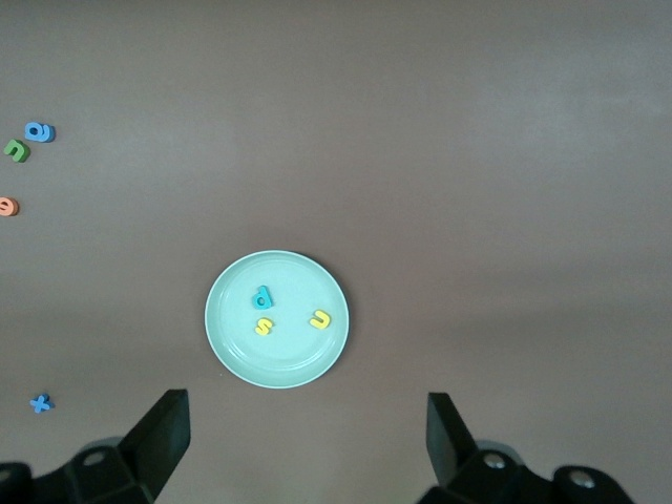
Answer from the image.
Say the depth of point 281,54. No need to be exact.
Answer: 21 in
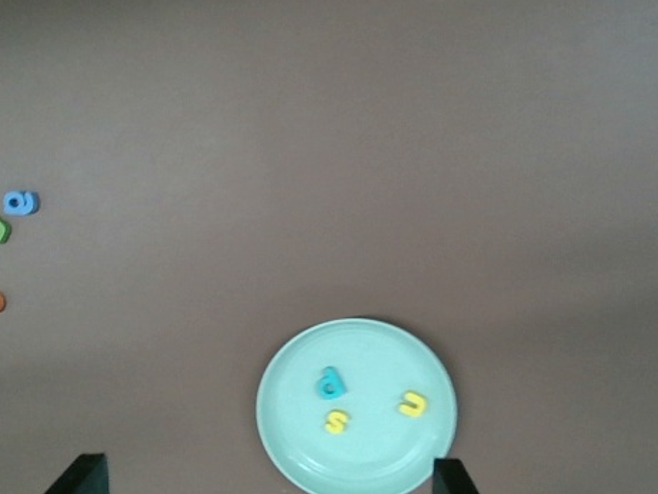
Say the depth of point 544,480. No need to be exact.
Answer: 22 in
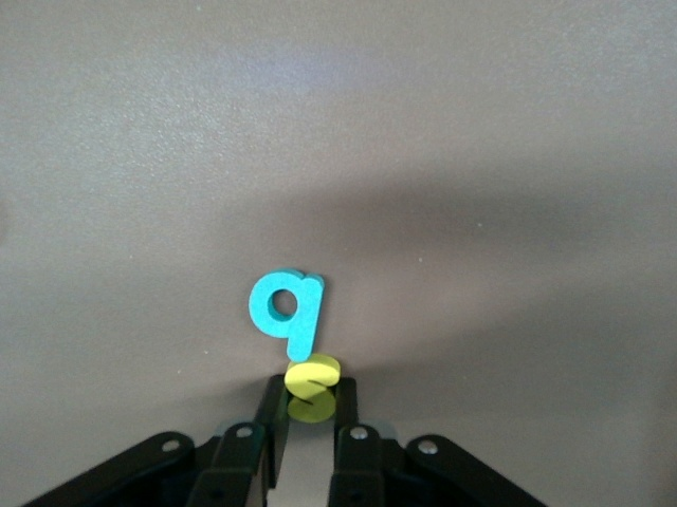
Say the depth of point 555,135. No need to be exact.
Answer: 5 in
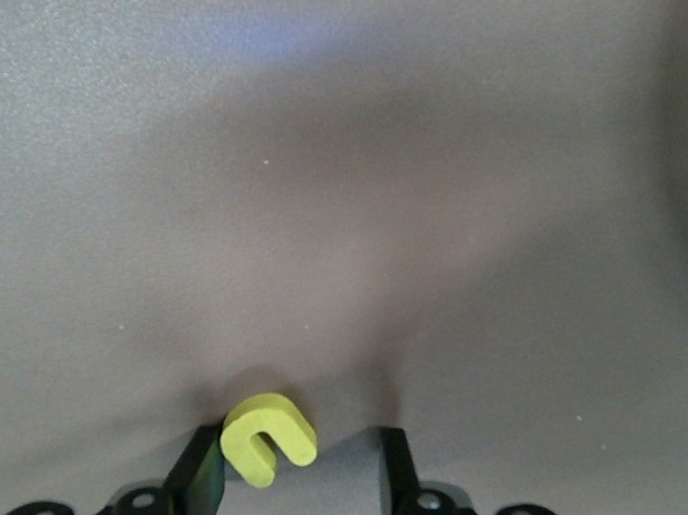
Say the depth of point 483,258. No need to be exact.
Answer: 6 in
